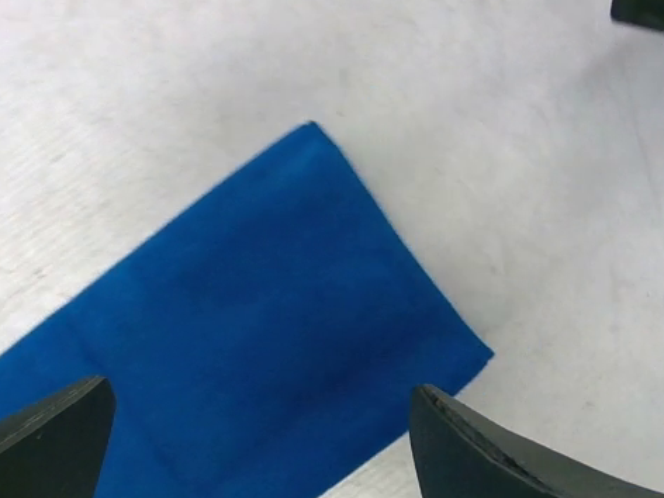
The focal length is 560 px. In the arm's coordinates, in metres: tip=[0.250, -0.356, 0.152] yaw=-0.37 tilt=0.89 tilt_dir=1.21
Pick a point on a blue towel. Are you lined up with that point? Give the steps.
Blue towel: at (266, 335)
Where the gripper would land, going straight down: (271, 366)
Gap right in the image ≈ -0.003 m
Gap up in the image ≈ 0.016 m
Image right, in the arm's axes = (cos(yaw), sin(yaw)) = (cos(-0.37), sin(-0.37)) = (0.932, -0.362)
Image up, in the arm's axes = (-sin(yaw), cos(yaw)) = (0.362, 0.932)
Move = gap right × image right + gap up × image up = -0.003 × (0.932, -0.362) + 0.016 × (0.362, 0.932) = (0.003, 0.016) m
Goal = tip + move = (0.250, -0.356) + (0.003, 0.016) = (0.253, -0.340) m
Distance to move = √(0.003² + 0.016²) = 0.016 m
Lined up (within 0.02 m)? 0.016 < 0.02, so yes
